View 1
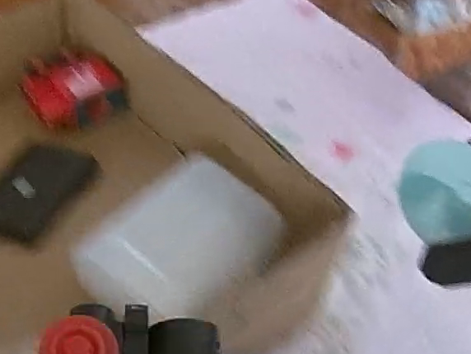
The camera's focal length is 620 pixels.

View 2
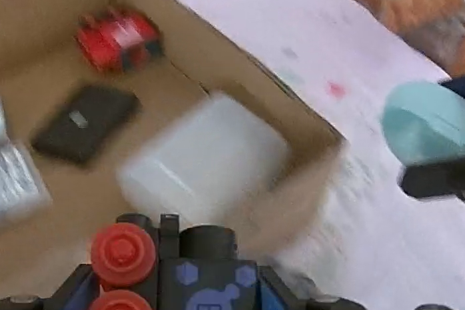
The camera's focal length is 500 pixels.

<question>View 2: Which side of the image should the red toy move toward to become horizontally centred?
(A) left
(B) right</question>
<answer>B</answer>
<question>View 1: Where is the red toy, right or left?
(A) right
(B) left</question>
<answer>B</answer>
